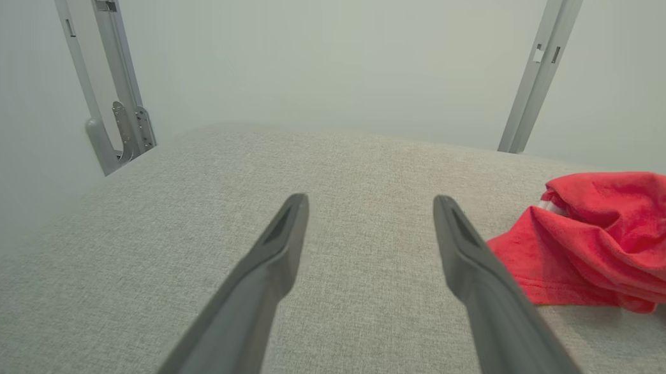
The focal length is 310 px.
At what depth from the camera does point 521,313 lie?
62 millimetres

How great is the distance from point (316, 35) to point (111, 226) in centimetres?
58.7

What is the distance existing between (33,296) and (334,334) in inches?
8.54

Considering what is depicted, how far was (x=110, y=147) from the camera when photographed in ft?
2.709

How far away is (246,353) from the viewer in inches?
2.47

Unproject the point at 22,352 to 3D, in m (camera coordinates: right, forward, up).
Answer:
(-0.193, 0.195, -0.103)

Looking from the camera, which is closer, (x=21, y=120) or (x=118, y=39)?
(x=21, y=120)

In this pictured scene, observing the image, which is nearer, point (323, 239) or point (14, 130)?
point (323, 239)

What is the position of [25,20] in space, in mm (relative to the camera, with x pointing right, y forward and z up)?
(-565, 583, 308)

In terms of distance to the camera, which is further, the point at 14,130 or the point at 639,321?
the point at 14,130

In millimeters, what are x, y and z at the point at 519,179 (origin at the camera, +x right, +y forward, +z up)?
(236, 372, 10)

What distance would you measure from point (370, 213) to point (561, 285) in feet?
0.545

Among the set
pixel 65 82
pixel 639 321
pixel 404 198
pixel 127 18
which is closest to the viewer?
pixel 639 321

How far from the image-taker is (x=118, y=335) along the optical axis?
204mm

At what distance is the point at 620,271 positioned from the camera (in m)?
0.174

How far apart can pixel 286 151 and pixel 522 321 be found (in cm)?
37.0

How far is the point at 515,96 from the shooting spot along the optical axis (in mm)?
688

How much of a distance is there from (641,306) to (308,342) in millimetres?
226

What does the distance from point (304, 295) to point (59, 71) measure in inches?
30.18

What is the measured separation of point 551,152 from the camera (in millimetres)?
740

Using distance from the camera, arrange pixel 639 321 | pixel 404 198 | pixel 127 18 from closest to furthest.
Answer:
pixel 639 321 → pixel 404 198 → pixel 127 18

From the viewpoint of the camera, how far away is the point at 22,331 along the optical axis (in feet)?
0.677

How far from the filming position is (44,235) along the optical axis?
0.942 ft
